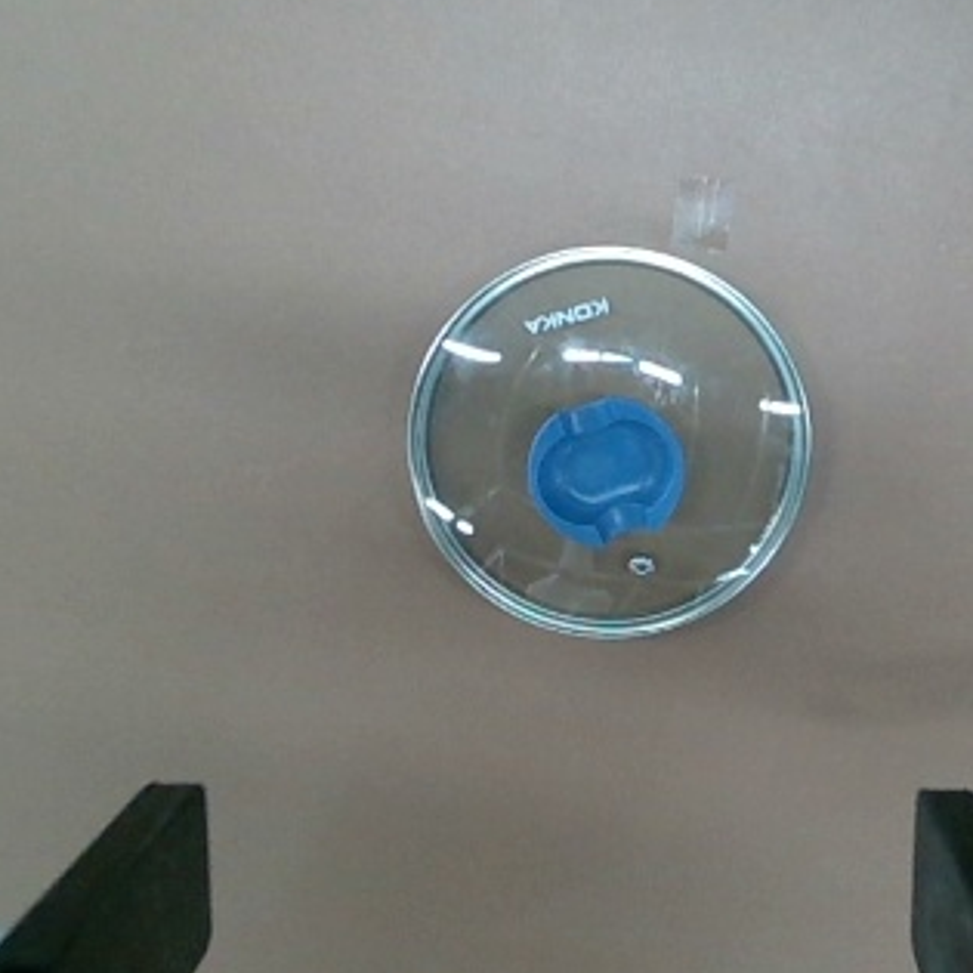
- the blue knob width, estimated: 60 mm
- depth of the blue knob: 468 mm
